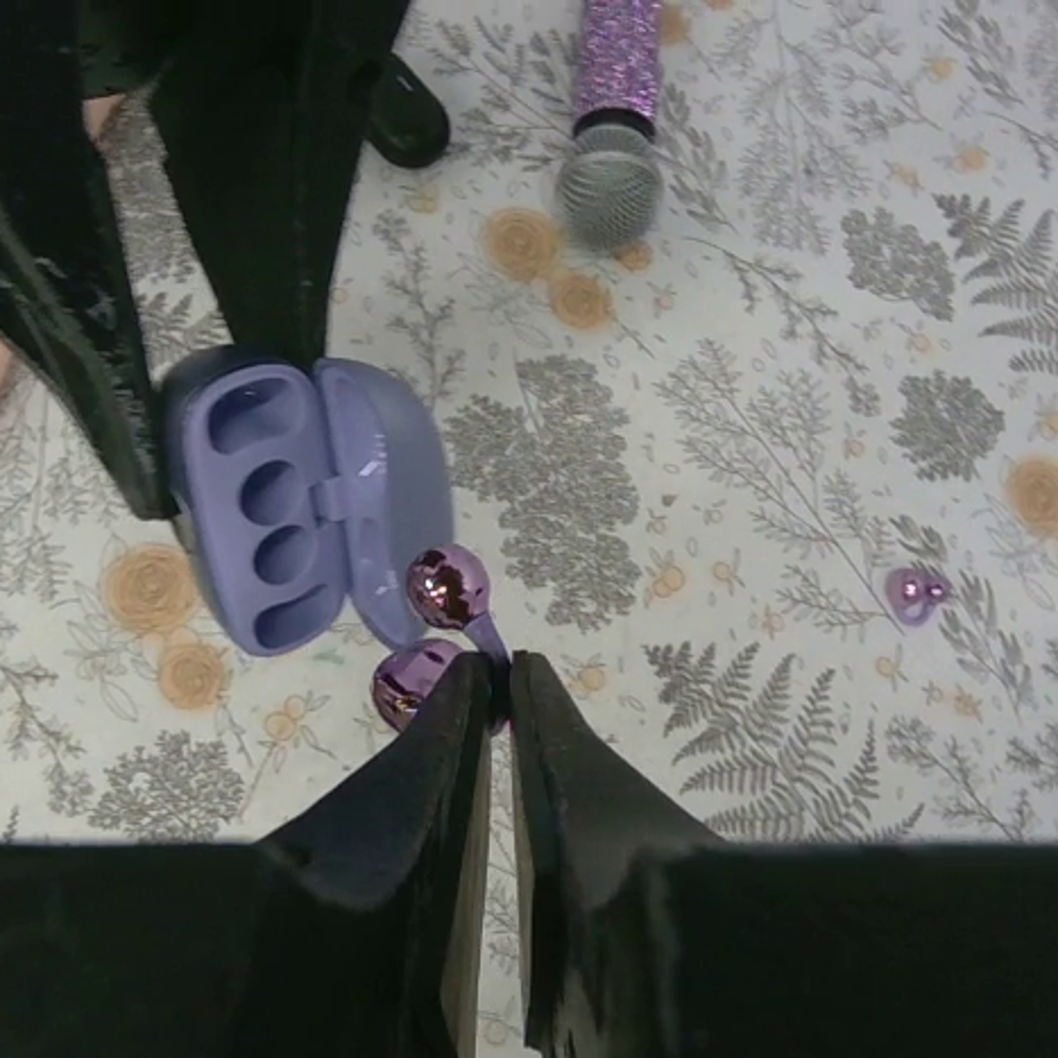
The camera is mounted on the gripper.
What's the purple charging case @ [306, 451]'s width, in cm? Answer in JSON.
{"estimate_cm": 4.9}
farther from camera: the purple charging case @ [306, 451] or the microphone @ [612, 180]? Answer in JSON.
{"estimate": "microphone"}
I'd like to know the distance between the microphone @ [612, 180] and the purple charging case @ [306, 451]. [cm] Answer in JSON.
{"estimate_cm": 31.0}
